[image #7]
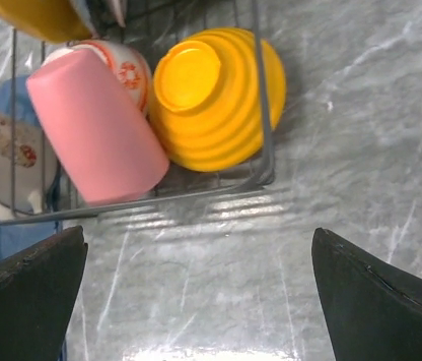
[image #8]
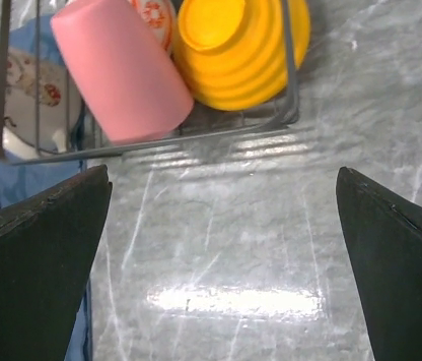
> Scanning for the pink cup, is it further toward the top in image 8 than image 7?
yes
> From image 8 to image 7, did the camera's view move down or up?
up
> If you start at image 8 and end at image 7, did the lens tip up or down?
up
